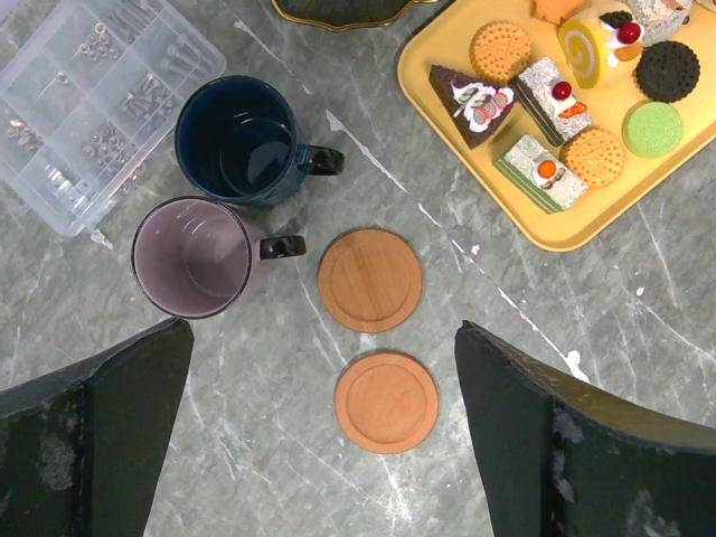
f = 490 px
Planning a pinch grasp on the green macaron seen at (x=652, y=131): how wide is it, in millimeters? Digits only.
48
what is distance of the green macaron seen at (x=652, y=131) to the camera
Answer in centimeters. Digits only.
39.1
